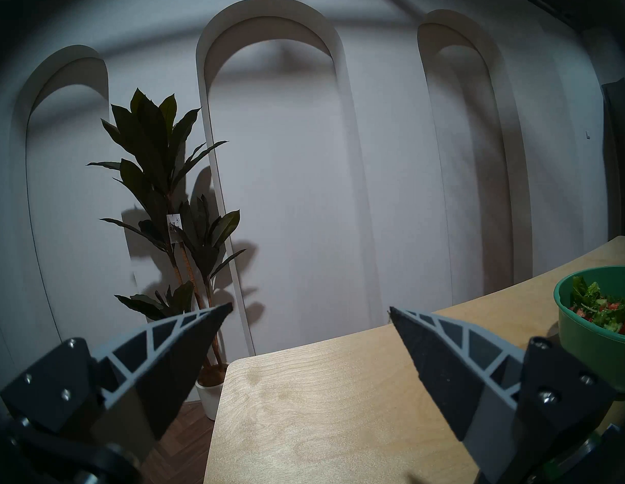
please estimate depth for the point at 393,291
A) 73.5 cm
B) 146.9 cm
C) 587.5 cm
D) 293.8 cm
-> B
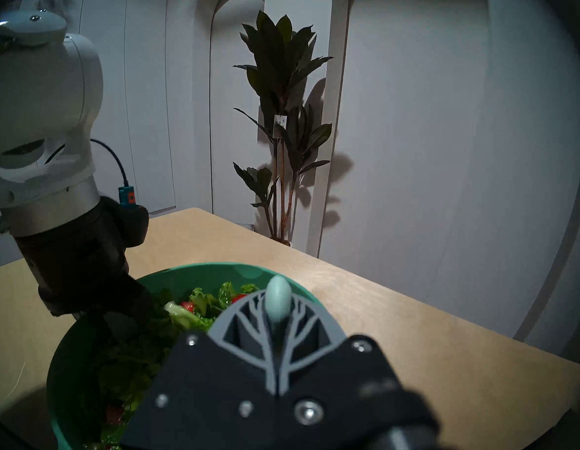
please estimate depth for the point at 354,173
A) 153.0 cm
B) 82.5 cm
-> A
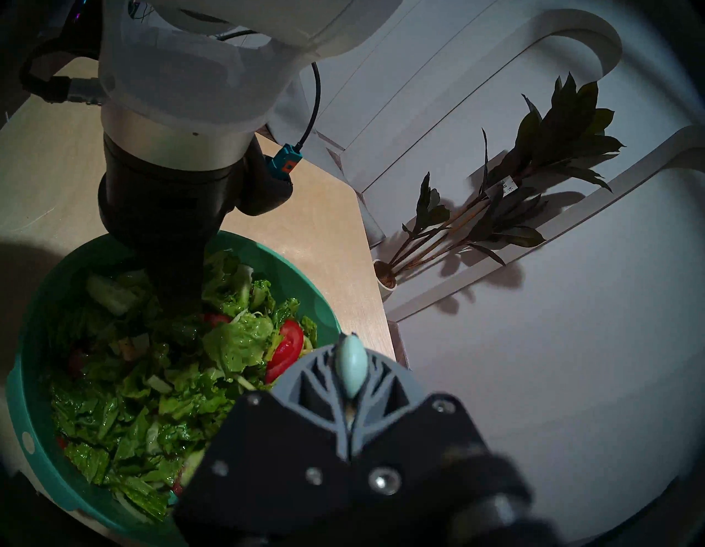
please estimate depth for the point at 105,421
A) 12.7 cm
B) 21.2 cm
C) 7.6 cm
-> A
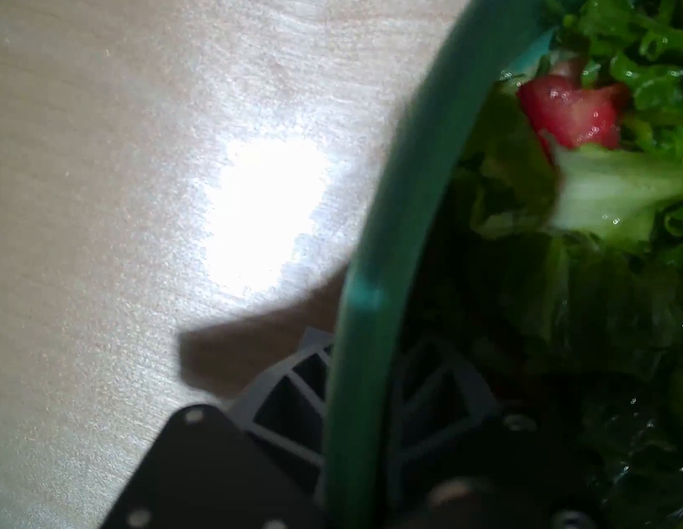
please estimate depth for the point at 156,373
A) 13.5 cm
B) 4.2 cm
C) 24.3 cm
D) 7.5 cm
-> A
